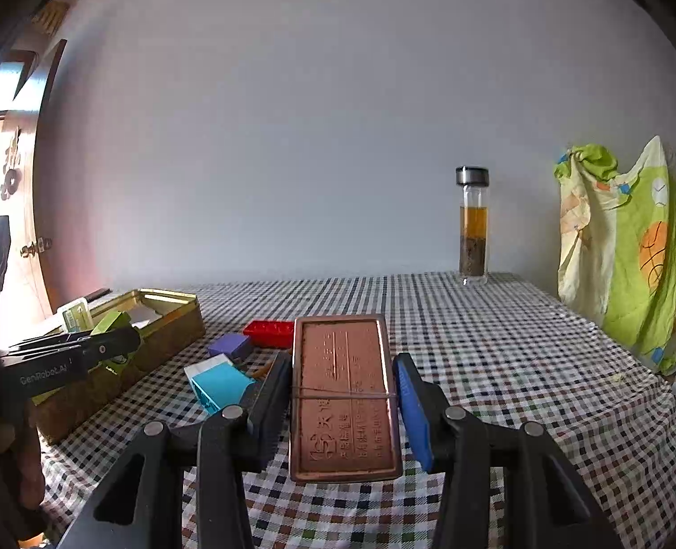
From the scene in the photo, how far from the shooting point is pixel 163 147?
0.53 m

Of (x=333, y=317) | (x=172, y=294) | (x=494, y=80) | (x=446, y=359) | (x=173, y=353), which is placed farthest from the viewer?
(x=494, y=80)

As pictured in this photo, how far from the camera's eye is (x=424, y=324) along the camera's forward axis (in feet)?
1.10

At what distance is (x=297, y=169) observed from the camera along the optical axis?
20.30 inches

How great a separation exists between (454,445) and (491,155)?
0.57 meters

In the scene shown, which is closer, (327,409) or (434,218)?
(327,409)

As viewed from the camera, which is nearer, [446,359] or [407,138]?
[446,359]

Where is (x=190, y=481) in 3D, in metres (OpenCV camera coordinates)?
(-0.099, 0.135, 0.122)

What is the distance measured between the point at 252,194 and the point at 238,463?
549 millimetres

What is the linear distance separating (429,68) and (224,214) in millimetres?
542

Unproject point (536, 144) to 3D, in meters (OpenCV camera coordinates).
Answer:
(0.437, -0.295, 0.438)

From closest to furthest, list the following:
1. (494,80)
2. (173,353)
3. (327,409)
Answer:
(327,409)
(173,353)
(494,80)

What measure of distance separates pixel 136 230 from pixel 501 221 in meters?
0.89

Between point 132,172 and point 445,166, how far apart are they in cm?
76.9

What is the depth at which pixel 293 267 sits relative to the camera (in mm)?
569

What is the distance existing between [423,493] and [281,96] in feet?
2.08

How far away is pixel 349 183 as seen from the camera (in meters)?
0.51

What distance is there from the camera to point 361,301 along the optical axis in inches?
16.74

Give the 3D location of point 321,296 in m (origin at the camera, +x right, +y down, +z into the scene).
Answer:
(-0.028, 0.037, 0.464)

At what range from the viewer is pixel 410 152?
19.06 inches

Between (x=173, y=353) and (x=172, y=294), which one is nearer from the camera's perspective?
(x=173, y=353)

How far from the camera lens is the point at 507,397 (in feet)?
0.60

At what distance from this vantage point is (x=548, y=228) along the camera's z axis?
48.2 cm
